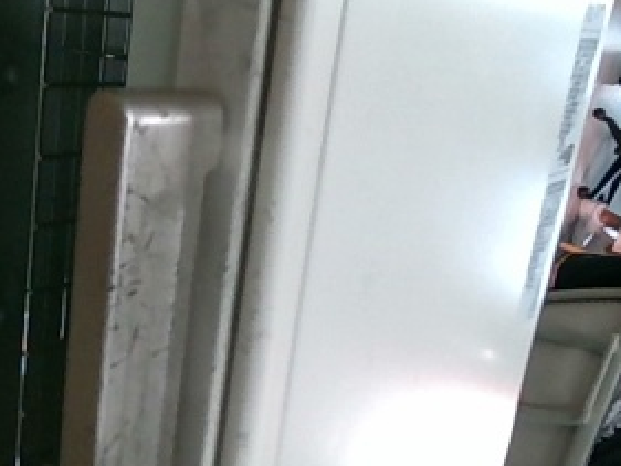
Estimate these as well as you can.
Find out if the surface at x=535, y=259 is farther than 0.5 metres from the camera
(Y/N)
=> N
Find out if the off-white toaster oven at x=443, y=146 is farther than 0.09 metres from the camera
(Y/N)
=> Y
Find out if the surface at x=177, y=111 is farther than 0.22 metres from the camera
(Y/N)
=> N
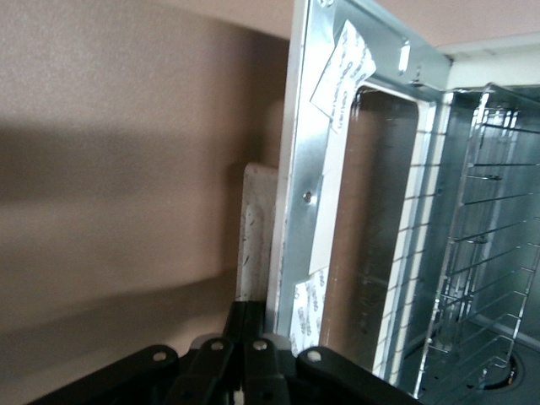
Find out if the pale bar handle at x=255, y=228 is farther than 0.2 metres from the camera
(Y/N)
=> N
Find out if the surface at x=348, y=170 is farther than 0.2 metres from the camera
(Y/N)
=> Y
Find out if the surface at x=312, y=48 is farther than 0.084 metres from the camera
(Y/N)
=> Y
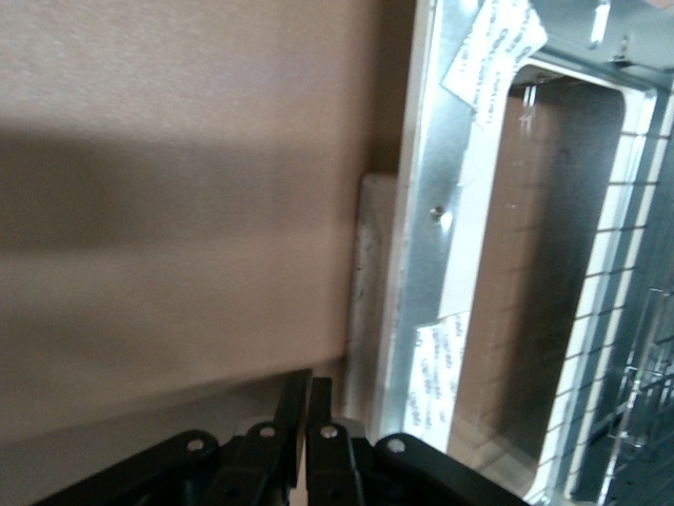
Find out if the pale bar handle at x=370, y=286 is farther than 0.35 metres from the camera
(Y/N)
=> N
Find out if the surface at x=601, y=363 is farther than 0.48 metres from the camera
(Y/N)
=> N
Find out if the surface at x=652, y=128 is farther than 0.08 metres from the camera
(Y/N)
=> Y
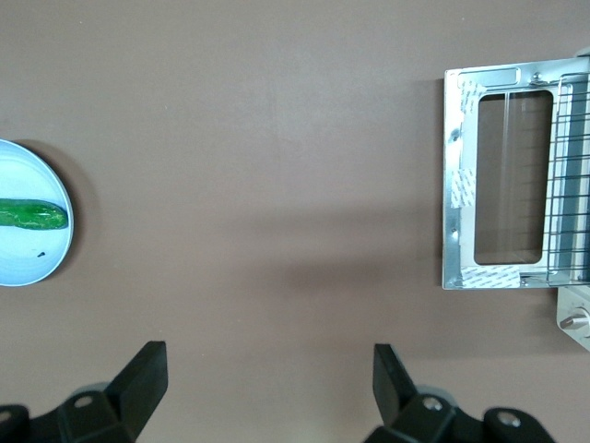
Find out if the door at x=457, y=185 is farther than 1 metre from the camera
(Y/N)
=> N
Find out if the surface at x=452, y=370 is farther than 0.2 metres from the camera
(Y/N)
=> Y
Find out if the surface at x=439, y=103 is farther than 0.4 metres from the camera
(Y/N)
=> Y
